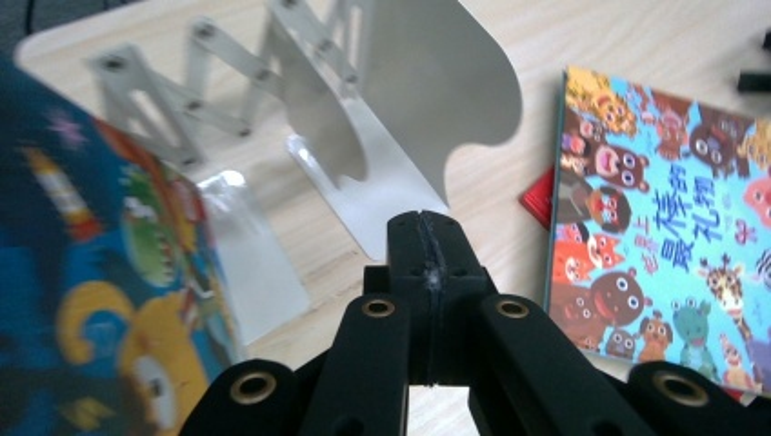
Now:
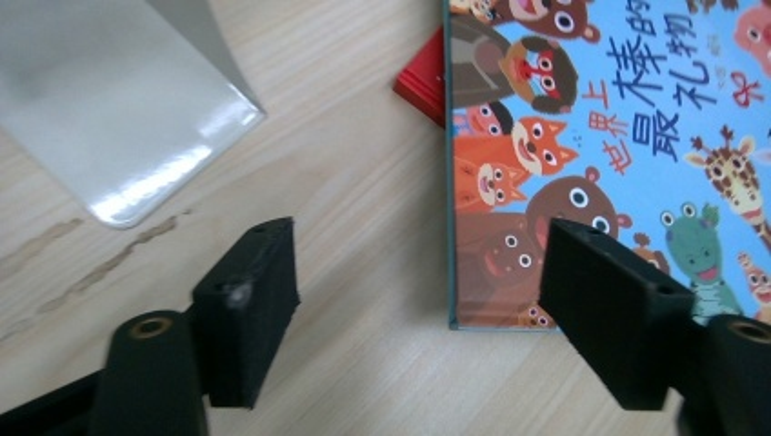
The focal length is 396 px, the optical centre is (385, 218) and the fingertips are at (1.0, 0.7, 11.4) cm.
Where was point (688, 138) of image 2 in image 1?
[698, 259]
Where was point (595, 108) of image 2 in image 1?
[640, 233]
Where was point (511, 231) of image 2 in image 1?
[581, 296]
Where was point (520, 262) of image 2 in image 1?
[584, 314]
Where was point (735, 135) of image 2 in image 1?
[731, 261]
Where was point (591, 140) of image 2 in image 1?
[634, 252]
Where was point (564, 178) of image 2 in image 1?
[615, 272]
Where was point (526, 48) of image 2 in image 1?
[602, 192]
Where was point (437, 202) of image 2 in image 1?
[537, 272]
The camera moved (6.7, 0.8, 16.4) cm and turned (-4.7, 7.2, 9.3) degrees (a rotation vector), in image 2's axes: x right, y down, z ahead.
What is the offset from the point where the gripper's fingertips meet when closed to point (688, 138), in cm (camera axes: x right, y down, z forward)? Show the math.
Same point in image 1: (698, 259)
Lens distortion: small
With the camera's turn undone = (698, 259) rotated by (4.7, -7.2, -9.3) degrees = (624, 181)
Disparity in x = 624 − 688 = -64 px
Pixels from centre = 624 − 385 = 239 px
Depth = (focal length × move right − pixels from centre × move ahead) ÷ disparity = (396 × 6.7 − 239 × 16.4) ÷ (-64) = (2653.2 − 3919.6) ÷ (-64) = -1266.4 ÷ (-64) = 19.8 cm
Right of the camera = (x − centre x) × depth ÷ focal length = (688 − 385) × 19.8 ÷ 396 = 15.2 cm
Down from the camera = (y − centre y) × depth ÷ focal length = (138 − 218) × 19.8 ÷ 396 = -4.0 cm
Offset = (right, down, depth) − fingertips = (15.2, -4.0, 19.8) − (1.0, 0.7, 11.4) = (14.2, -4.7, 8.4) cm
Between the fingers? no
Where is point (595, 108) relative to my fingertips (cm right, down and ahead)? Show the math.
Same point in image 1: (640, 233)
Lens distortion: small
With the camera's turn undone = (640, 233) rotated by (4.7, -7.2, -9.3) degrees = (572, 166)
Disparity in y = 166 − 108 = 58 px
Pixels from centre = 166 − 218 = -52 px
Depth = (focal length × move down − pixels from centre × move ahead) ÷ disparity = (396 × 0.8 − (-52) × 16.4) ÷ 58 = (316.8 − (-852.8)) ÷ 58 = 1169.6 ÷ 58 = 20.2 cm
Right of the camera = (x − centre x) × depth ÷ focal length = (595 − 385) × 20.2 ÷ 396 = 10.7 cm
Down from the camera = (y − centre y) × depth ÷ focal length = (108 − 218) × 20.2 ÷ 396 = -5.6 cm
Offset = (right, down, depth) − fingertips = (10.7, -5.6, 20.2) − (1.0, 0.7, 11.4) = (9.7, -6.3, 8.8) cm
Between the fingers? no
